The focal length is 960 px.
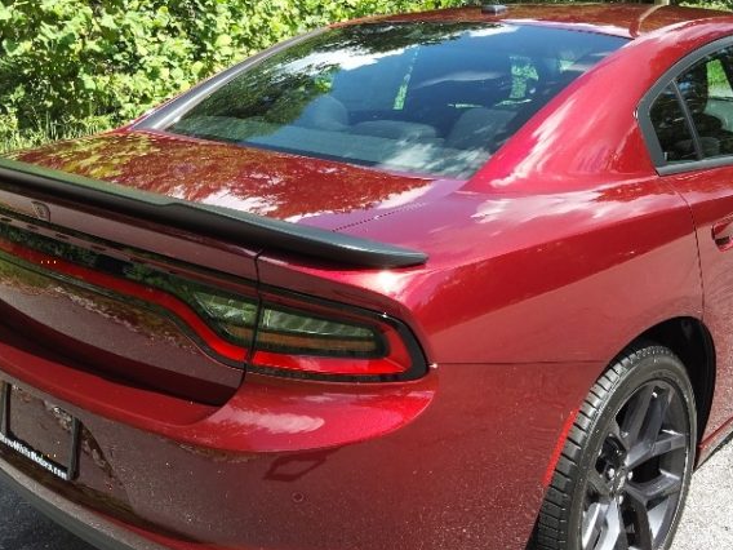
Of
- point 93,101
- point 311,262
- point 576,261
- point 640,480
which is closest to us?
point 311,262

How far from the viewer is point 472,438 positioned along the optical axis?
6.53 ft

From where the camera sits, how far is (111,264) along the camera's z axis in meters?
2.11

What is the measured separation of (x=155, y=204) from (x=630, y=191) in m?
1.21

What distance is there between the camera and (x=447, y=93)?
2.74 meters

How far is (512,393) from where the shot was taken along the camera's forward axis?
2.06 meters

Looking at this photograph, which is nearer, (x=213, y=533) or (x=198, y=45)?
(x=213, y=533)

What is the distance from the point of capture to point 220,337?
196 cm

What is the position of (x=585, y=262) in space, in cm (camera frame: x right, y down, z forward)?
(51, -3, 223)

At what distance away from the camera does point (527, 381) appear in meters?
2.09

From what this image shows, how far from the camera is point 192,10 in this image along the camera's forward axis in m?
7.90

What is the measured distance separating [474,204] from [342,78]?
40.5 inches

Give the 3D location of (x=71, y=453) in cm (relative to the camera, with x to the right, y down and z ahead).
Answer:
(-66, 40, 218)

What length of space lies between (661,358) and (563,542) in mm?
563

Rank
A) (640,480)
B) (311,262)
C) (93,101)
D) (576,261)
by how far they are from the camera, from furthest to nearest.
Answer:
(93,101) → (640,480) → (576,261) → (311,262)

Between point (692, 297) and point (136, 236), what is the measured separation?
147cm

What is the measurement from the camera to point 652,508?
2625 mm

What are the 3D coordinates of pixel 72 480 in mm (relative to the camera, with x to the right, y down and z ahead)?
(-663, 465, 2193)

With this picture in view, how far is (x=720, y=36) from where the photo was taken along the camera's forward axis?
10.1 ft

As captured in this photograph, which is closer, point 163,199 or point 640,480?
point 163,199

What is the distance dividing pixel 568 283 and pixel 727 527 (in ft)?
4.15

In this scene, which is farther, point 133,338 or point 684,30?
point 684,30

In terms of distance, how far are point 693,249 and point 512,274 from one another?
76 centimetres
